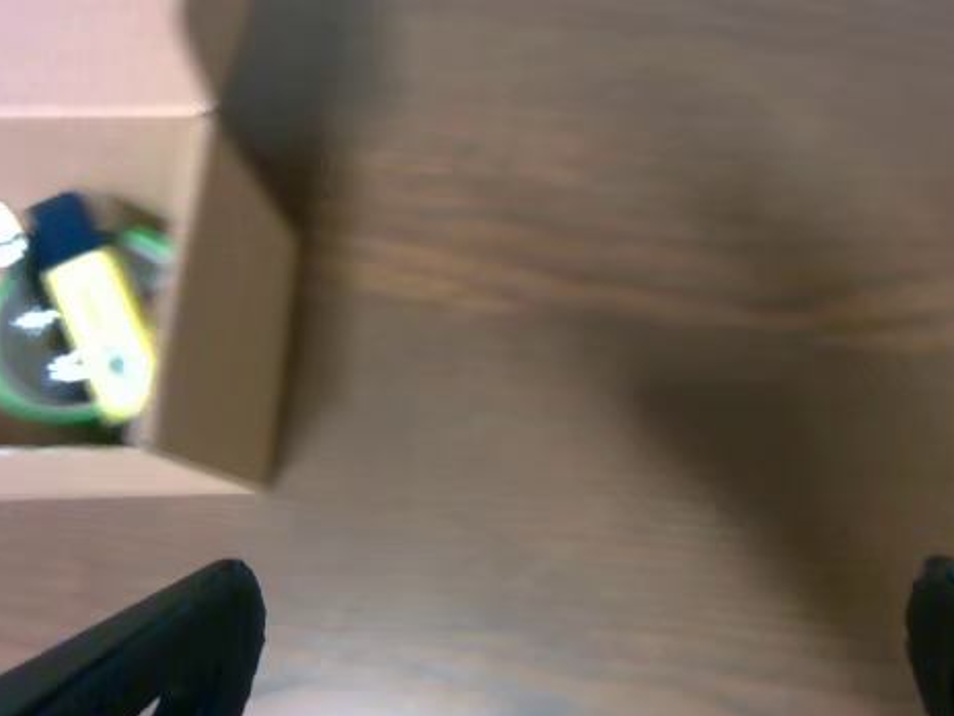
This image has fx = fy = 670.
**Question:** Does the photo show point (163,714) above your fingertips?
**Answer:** no

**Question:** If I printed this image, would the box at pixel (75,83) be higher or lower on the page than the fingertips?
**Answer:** higher

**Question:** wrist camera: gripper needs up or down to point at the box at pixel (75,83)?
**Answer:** up

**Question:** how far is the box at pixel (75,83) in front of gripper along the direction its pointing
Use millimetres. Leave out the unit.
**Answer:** 205

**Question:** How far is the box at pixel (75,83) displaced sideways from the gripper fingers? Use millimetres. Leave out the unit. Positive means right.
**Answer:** -196

